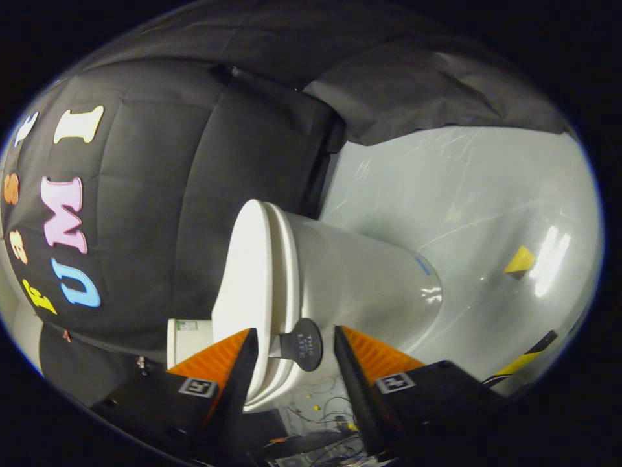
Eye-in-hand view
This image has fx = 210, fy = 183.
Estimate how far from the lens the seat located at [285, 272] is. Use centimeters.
23.0

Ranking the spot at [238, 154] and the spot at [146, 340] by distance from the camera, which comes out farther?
spot at [146, 340]

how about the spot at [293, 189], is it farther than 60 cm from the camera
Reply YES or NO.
YES

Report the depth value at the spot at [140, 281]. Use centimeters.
66.1

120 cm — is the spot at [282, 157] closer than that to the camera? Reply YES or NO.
YES

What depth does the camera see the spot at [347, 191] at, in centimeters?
77.5

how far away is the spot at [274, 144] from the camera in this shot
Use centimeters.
65.4

